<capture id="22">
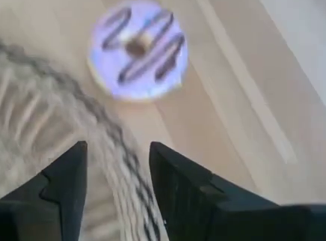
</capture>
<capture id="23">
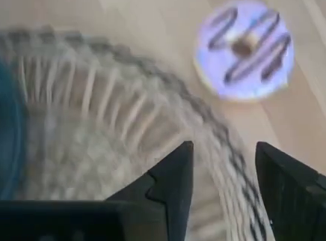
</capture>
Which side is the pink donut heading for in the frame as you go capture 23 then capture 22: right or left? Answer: left
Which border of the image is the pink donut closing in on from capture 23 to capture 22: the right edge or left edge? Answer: left edge
